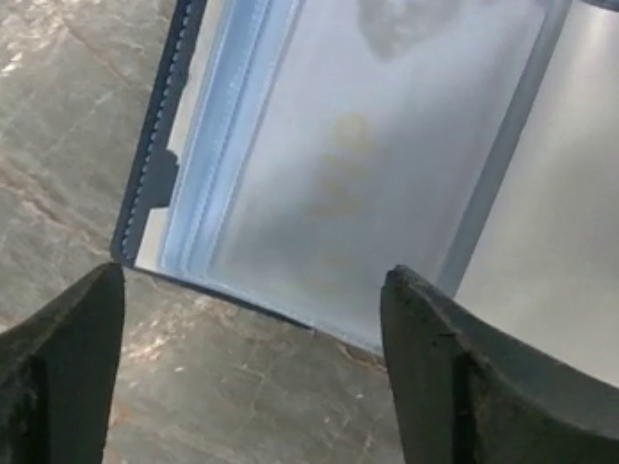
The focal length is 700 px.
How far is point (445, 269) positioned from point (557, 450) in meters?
0.115

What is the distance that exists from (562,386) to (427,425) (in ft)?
0.102

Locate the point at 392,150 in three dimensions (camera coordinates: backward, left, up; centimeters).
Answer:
(-16.6, -1.9, 1.9)

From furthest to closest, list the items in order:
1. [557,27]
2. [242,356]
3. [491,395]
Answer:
[242,356], [557,27], [491,395]

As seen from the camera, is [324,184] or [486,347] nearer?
[486,347]

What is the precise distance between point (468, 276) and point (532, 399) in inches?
4.02

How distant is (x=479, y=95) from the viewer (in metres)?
0.161

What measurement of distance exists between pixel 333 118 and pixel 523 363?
0.085 metres

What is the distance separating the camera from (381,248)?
174mm

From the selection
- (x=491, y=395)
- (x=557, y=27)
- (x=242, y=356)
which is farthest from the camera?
(x=242, y=356)

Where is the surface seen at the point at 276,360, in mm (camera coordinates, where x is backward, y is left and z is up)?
(-194, 9, -35)

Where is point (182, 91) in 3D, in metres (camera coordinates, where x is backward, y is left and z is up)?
(-0.168, 0.031, 0.035)

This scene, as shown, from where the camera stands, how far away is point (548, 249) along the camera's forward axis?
6.83 inches

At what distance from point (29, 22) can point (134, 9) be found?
0.027 metres

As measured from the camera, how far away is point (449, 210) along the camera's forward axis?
0.567 ft

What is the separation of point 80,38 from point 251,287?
77 mm

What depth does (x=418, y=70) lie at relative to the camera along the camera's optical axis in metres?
0.159

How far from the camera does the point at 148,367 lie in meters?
0.195

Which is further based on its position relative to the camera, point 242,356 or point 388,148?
point 242,356

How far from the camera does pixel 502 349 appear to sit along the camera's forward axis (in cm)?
10.0

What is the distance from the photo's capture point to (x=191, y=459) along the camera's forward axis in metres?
0.203

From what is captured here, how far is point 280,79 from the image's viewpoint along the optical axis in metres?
0.164
